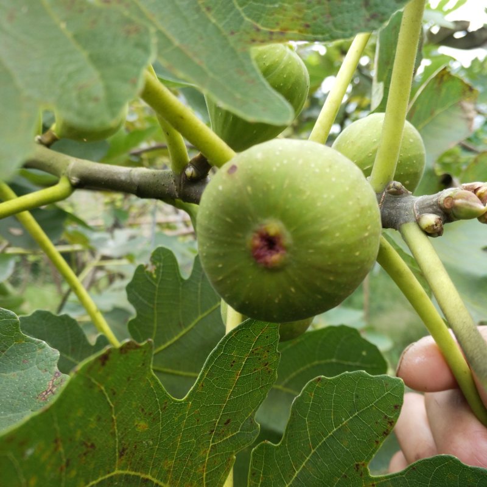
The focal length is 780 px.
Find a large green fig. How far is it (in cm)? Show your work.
Position in the image: (288, 230)
Edge pixels: (215, 288), (361, 171)
Span in the image = sqrt((361 - 215)^2 + (288 - 171)^2) = 187 px
Real span ≈ 4.8 cm
Depth = focal length * real span / span in the image = 780 * 4.8 / 187 = 20.0 cm
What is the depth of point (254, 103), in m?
0.18
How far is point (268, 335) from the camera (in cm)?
23.6
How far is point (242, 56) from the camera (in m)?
0.19
